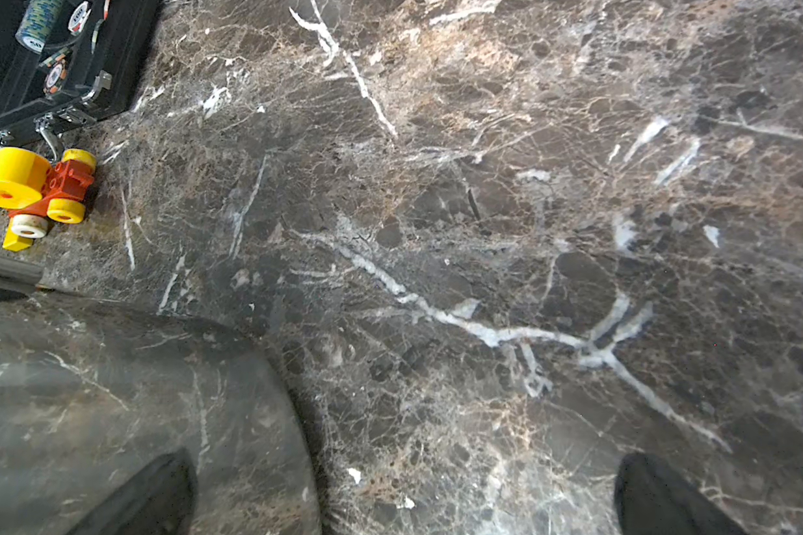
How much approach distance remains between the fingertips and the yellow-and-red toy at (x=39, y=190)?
Approximately 293 millimeters.
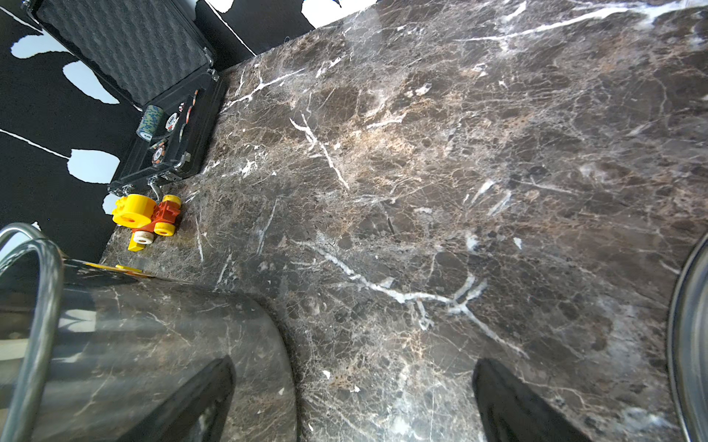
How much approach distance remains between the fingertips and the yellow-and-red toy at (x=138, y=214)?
Approximately 285 millimeters.
